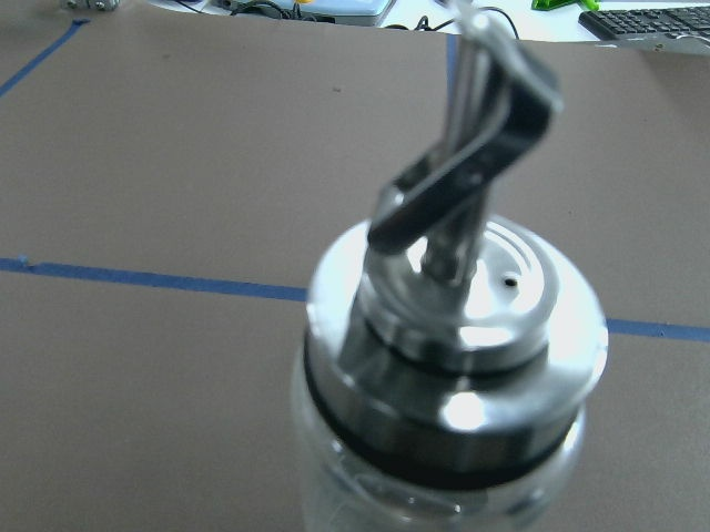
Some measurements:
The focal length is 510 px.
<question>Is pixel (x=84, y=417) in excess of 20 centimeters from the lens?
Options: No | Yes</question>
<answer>Yes</answer>
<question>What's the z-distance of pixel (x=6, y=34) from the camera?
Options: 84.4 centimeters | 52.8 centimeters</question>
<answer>52.8 centimeters</answer>
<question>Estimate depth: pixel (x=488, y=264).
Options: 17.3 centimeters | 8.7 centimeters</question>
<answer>8.7 centimeters</answer>
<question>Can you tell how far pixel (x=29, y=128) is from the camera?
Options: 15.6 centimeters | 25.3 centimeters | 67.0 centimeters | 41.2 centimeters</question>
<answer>41.2 centimeters</answer>
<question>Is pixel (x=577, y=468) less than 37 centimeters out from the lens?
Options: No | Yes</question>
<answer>Yes</answer>
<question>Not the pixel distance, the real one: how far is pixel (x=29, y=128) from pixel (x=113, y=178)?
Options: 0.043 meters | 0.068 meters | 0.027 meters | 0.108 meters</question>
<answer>0.108 meters</answer>
